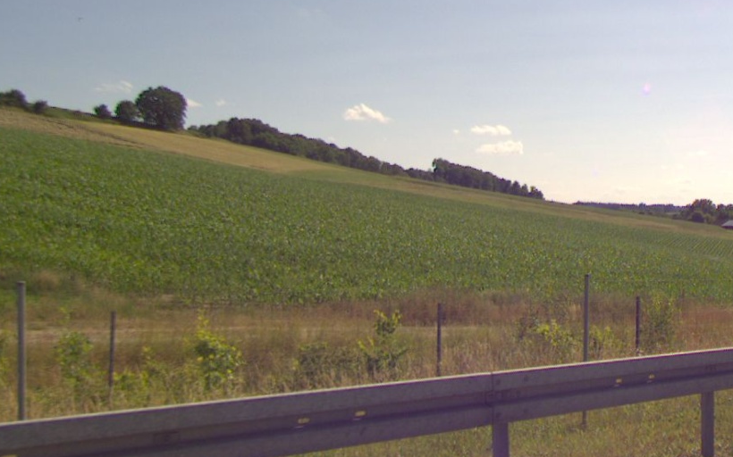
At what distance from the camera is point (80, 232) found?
4555 cm

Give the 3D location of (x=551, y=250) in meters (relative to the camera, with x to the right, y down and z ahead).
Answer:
(14.03, 1.56, 65.95)

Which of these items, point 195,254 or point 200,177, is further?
point 200,177

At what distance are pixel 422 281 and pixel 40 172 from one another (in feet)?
121

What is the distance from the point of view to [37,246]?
128 ft

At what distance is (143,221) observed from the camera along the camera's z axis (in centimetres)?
5008

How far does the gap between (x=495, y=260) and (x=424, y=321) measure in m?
22.8

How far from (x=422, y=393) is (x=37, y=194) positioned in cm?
5051

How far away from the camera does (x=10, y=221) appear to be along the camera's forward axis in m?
45.0

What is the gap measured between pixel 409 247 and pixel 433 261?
15.0ft

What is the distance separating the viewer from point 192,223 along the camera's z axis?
52.0m

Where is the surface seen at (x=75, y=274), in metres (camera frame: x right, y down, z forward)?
(-9.66, 1.54, 32.68)

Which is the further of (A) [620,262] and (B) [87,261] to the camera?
(A) [620,262]

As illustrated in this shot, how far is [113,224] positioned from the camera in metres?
46.7

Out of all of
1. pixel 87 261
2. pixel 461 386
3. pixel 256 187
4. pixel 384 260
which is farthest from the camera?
pixel 256 187

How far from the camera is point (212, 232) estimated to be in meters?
50.2

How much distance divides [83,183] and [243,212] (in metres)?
11.3

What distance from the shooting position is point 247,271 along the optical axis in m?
36.7

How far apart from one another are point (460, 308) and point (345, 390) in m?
23.9

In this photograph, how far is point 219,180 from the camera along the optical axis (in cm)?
8097

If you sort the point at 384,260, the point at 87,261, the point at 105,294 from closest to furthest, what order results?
the point at 105,294
the point at 87,261
the point at 384,260

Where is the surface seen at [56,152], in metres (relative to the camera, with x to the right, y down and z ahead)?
(-26.21, -6.32, 83.92)

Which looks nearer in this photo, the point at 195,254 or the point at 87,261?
the point at 87,261
